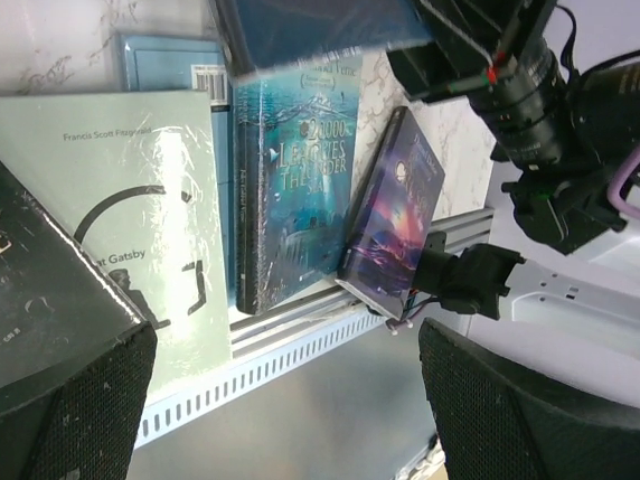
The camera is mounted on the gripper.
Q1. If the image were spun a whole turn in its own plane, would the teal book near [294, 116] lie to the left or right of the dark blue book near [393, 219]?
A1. left

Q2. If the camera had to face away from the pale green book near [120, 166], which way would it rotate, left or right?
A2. right

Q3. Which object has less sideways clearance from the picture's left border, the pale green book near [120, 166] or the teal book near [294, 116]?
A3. the pale green book

